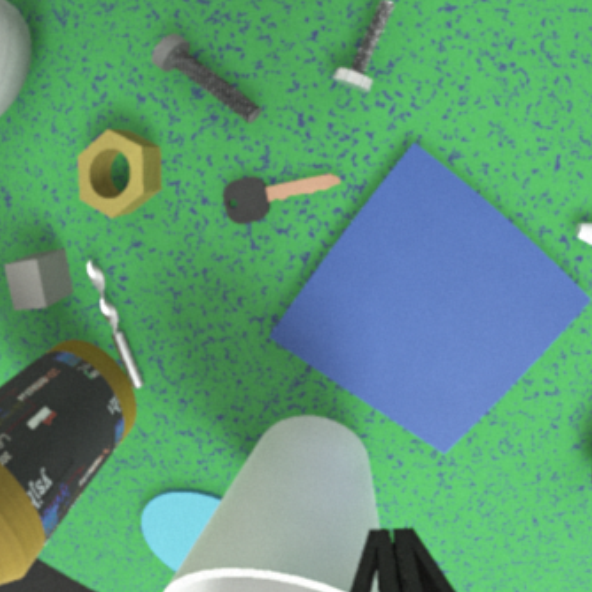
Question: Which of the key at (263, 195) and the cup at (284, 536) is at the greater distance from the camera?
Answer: key

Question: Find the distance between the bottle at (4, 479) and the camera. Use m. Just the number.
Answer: 0.132

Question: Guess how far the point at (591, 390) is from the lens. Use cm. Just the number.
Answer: 18.2

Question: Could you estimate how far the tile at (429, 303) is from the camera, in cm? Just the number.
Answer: 18.0

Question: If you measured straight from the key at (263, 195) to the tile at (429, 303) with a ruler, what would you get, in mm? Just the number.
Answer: 80

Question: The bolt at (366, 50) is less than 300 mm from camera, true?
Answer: yes

